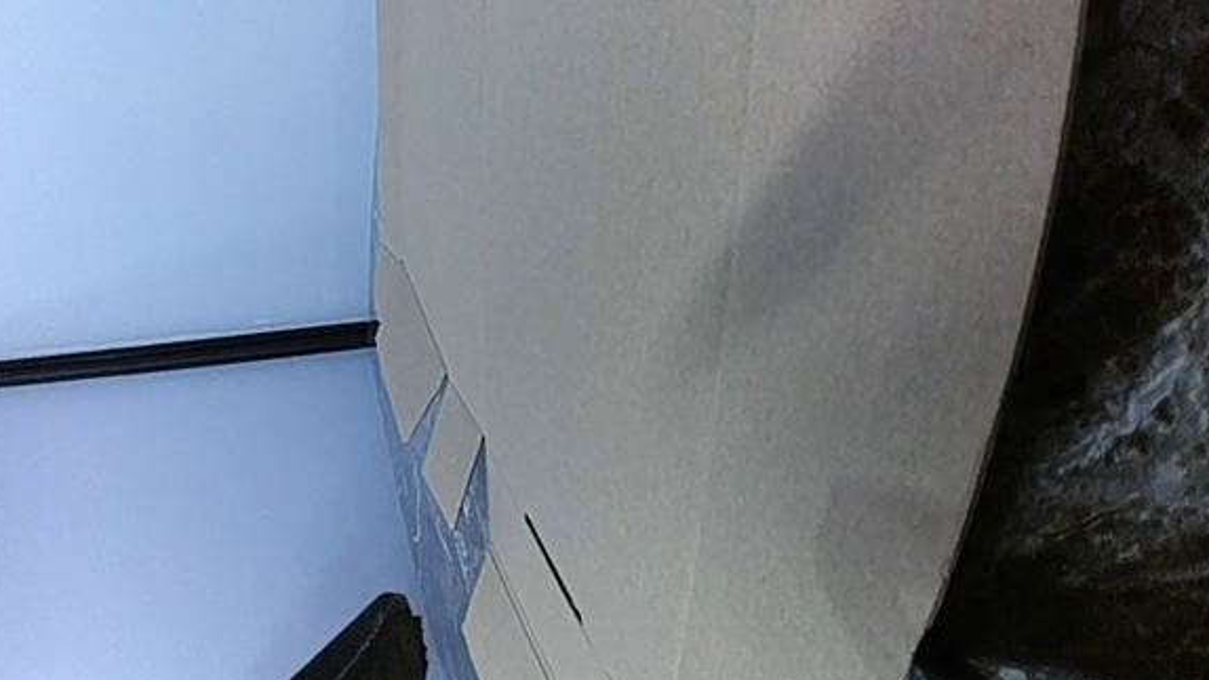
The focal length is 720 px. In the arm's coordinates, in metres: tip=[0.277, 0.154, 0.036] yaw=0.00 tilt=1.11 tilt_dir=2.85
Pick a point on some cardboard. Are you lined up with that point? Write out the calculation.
Cardboard: at (738, 22)
Going straight down, the gripper lands at: (796, 582)
Error right in the picture ≈ -0.019 m
Error up in the picture ≈ 0.086 m
Picture right, in the arm's axes = (cos(yaw), sin(yaw)) = (cos(0.00), sin(0.00)) = (1.000, 0.000)
Picture up, in the arm's axes = (-sin(yaw), cos(yaw)) = (0.000, 1.000)
Move = error right * picture right + error up * picture up = -0.019 * (1.000, 0.000) + 0.086 * (0.000, 1.000) = (-0.019, 0.086) m
Goal = tip + move = (0.277, 0.154) + (-0.019, 0.086) = (0.258, 0.240) m
Length of the move = sqrt((-0.019)^2 + 0.086^2) = 0.088 m
Lined up (within 0.02 m)? 0.088 >= 0.02, so no
